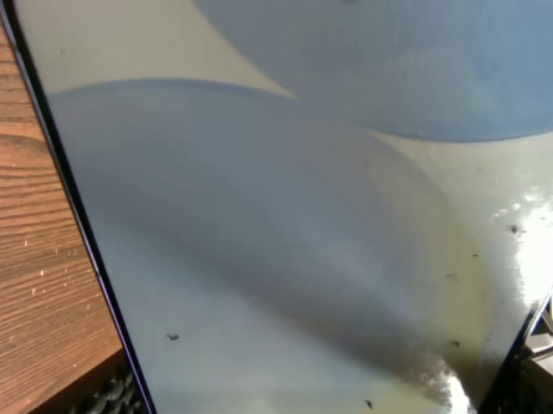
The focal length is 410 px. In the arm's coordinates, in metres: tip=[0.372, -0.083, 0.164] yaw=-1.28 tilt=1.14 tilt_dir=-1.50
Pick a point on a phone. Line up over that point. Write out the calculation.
Phone: pixel (339, 161)
Spot straight below the gripper: (296, 368)
Offset right in the picture ≈ 0.003 m
Offset up in the picture ≈ 0.055 m
Picture right, in the arm's axes = (cos(yaw), sin(yaw)) = (cos(-1.28), sin(-1.28)) = (0.287, -0.958)
Picture up, in the arm's axes = (-sin(yaw), cos(yaw)) = (0.958, 0.287)
Move = offset right * picture right + offset up * picture up = 0.003 * (0.287, -0.958) + 0.055 * (0.958, 0.287) = (0.054, 0.013) m
Goal = tip + move = (0.372, -0.083) + (0.054, 0.013) = (0.426, -0.070) m
Length of the move = sqrt(0.054^2 + 0.013^2) = 0.056 m
Already lined up (within 0.02 m)? 0.056 >= 0.02, so no
